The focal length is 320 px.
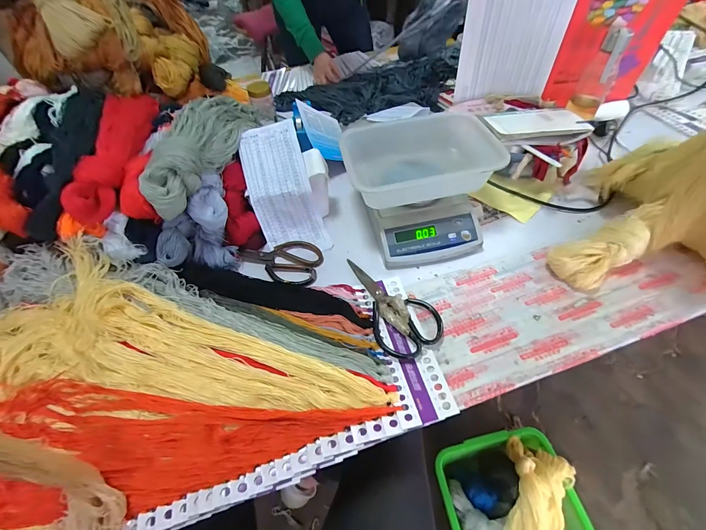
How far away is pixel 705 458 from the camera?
90.3 centimetres

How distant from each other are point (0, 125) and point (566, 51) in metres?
1.102

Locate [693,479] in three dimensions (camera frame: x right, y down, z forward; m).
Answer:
(0.939, 0.591, 0.882)

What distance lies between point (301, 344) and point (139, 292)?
0.861 ft

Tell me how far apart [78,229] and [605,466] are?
53.81 inches

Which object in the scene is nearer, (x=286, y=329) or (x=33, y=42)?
(x=286, y=329)

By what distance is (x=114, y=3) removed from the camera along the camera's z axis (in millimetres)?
689

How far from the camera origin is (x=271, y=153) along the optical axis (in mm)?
629

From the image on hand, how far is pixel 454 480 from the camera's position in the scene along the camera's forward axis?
85.7 cm

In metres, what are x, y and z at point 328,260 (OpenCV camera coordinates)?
(-0.048, -0.009, 0.623)

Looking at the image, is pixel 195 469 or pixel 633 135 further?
pixel 633 135

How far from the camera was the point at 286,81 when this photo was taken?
1098 millimetres

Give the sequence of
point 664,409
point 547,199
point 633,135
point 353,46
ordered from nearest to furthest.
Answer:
1. point 547,199
2. point 633,135
3. point 664,409
4. point 353,46

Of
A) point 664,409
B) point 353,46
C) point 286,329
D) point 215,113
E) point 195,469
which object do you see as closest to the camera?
point 195,469

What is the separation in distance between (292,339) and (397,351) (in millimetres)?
163

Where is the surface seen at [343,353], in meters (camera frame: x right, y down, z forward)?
(-0.014, 0.128, 0.464)

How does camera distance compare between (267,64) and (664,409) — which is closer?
(664,409)

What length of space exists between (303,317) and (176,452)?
234 mm

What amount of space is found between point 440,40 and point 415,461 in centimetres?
116.3

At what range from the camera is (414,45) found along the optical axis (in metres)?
1.037

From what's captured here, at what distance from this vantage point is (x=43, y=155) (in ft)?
1.571

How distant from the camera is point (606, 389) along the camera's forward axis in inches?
43.06

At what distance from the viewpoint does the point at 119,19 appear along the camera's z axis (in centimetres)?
68.7
